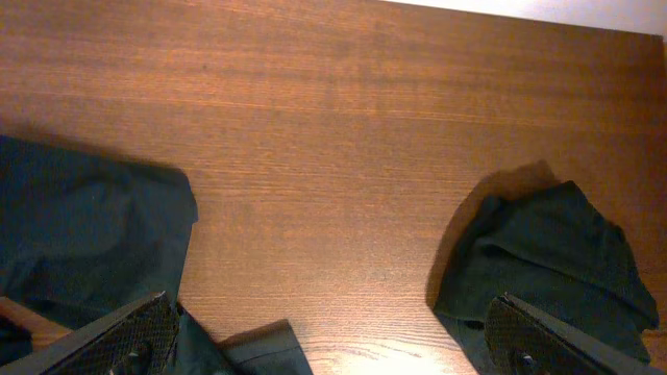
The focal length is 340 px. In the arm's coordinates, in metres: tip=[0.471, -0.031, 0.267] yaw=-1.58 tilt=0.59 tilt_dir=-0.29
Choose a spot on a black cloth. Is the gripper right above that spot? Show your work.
Black cloth: pixel (98, 214)
Spot straight below the gripper: (285, 252)
Gap right in the image ≈ -0.184 m
Gap up in the image ≈ 0.037 m
Image right, in the arm's axes = (cos(yaw), sin(yaw)) = (cos(-1.58), sin(-1.58)) = (-0.009, -1.000)
Image up, in the arm's axes = (-sin(yaw), cos(yaw)) = (1.000, -0.009)
Move = gap right × image right + gap up × image up = -0.184 × (-0.009, -1.000) + 0.037 × (1.000, -0.009) = (0.039, 0.184) m
Goal = tip + move = (0.471, -0.031) + (0.039, 0.184) = (0.510, 0.153) m
Length of the move = √(0.039² + 0.184²) = 0.188 m
Lined up (within 0.02 m)? 0.188 ≥ 0.02, so no
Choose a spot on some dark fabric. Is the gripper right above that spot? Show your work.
Dark fabric: pixel (540, 250)
Spot straight below the gripper: (285, 252)
Gap right in the image ≈ 0.270 m
Gap up in the image ≈ 0.003 m
Image right, in the arm's axes = (cos(yaw), sin(yaw)) = (cos(-1.58), sin(-1.58)) = (-0.009, -1.000)
Image up, in the arm's axes = (-sin(yaw), cos(yaw)) = (1.000, -0.009)
Move = gap right × image right + gap up × image up = 0.270 × (-0.009, -1.000) + 0.003 × (1.000, -0.009) = (0.001, -0.270) m
Goal = tip + move = (0.471, -0.031) + (0.001, -0.270) = (0.472, -0.301) m
Length of the move = √(0.001² + (-0.270)²) = 0.270 m
Lined up (within 0.02 m)? 0.270 ≥ 0.02, so no
